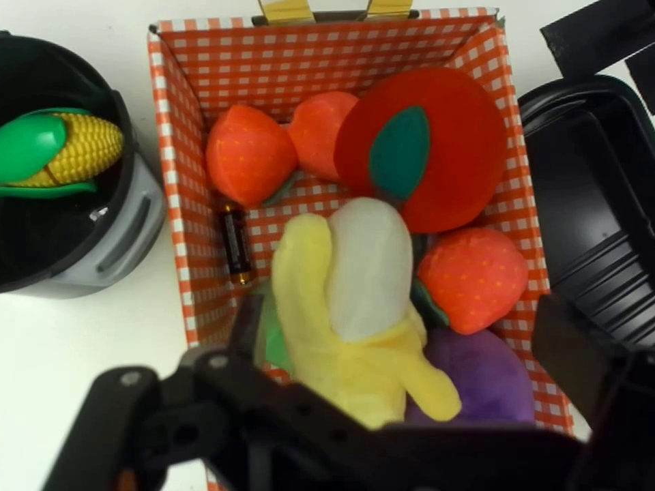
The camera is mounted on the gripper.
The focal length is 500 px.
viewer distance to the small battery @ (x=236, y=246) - 29.5 cm
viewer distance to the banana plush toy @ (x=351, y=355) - 19.9 cm
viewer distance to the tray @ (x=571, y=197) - 38.4 cm
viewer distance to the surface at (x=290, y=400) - 9.4 cm
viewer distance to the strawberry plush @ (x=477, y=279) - 23.9 cm
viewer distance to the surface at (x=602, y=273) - 38.6 cm
